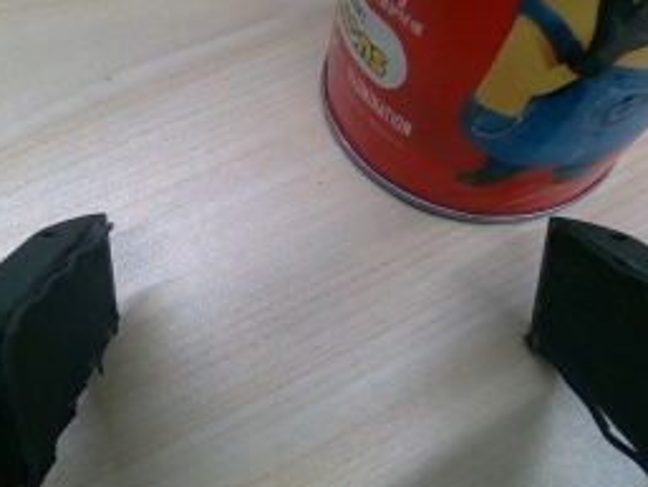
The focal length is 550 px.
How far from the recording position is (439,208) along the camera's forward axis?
0.372ft

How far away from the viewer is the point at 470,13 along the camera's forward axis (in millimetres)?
73

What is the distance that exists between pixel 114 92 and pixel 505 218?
0.091 meters

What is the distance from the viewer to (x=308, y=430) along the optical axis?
3.75 inches

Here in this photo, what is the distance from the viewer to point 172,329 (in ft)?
0.330

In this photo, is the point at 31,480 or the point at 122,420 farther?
the point at 122,420

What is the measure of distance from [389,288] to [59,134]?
7.9 cm

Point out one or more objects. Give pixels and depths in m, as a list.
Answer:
- can (503, 59): 0.077 m

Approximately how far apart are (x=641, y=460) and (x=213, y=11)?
0.422 ft

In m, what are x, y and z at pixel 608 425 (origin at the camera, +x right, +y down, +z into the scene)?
(0.049, 0.032, 0.100)

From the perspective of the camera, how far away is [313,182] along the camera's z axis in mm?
117

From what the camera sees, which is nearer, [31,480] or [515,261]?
[31,480]

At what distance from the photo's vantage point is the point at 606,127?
0.289ft

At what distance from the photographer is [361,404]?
98mm

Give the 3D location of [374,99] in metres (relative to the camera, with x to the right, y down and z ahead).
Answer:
(0.009, -0.026, 0.099)

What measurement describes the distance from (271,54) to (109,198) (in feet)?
0.175

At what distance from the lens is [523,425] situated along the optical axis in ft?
0.326
